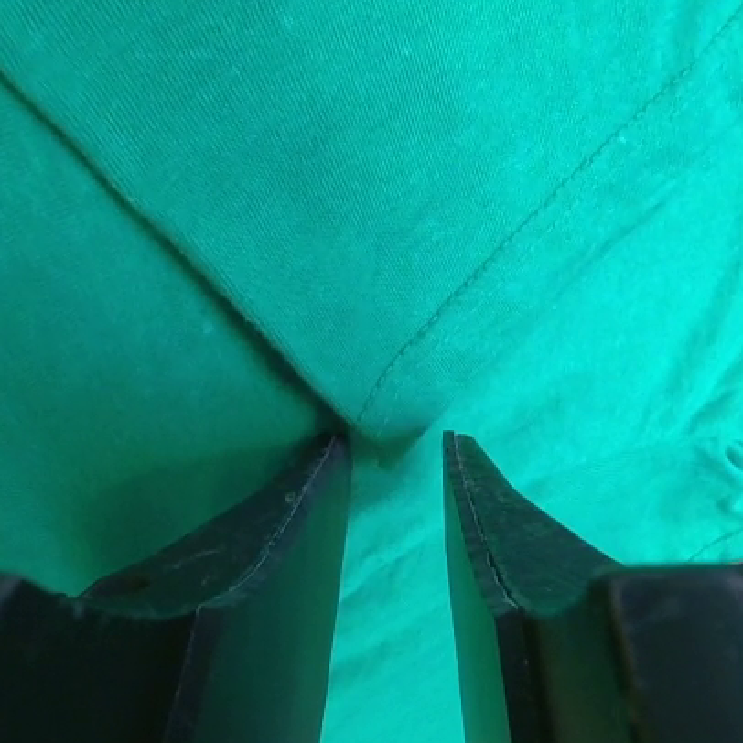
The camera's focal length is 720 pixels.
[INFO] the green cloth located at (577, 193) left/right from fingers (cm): right: 3.8
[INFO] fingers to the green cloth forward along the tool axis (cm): 3.8
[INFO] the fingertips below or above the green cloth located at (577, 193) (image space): below
